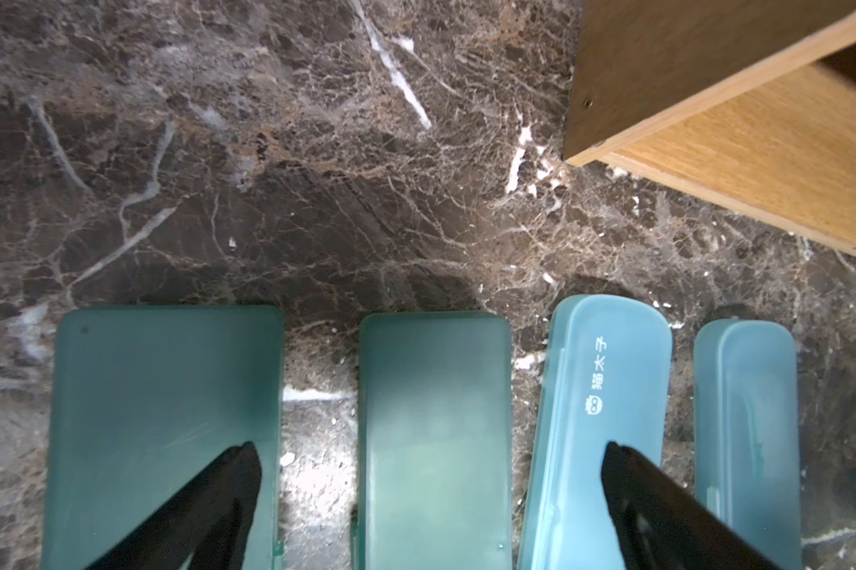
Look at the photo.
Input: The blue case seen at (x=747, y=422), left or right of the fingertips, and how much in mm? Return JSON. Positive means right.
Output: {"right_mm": 188}
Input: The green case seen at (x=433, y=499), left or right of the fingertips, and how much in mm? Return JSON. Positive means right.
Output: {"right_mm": -2}
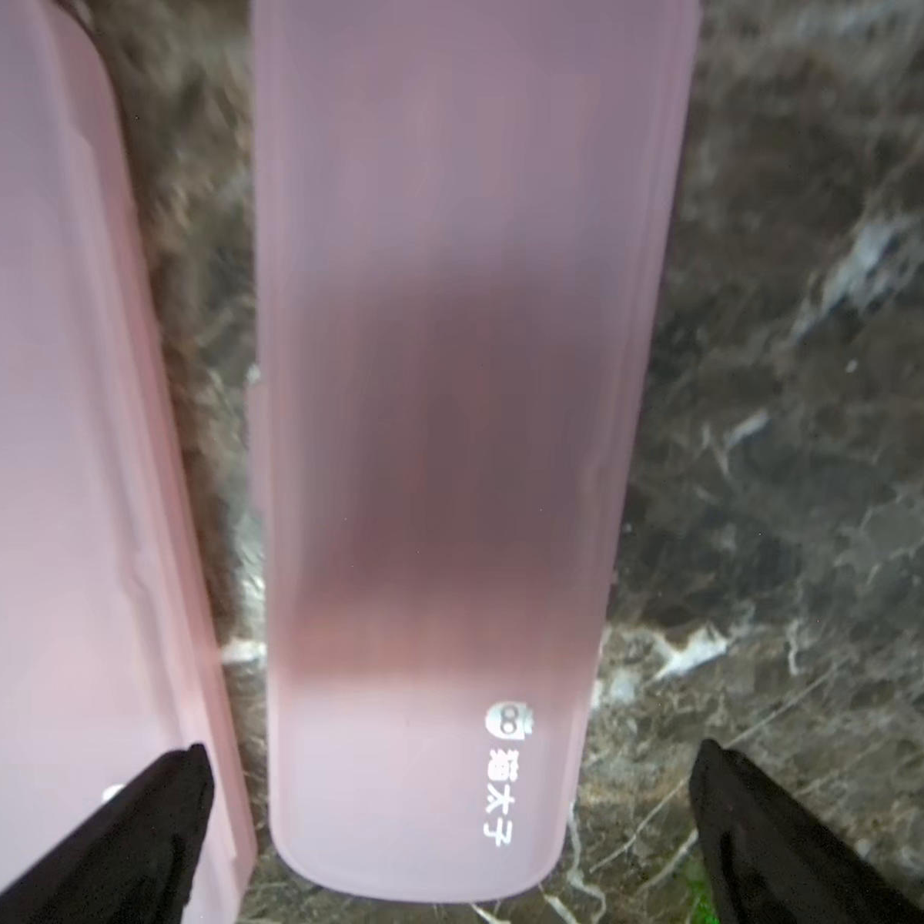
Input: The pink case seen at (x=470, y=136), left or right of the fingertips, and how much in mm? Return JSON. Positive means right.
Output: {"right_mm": 4}
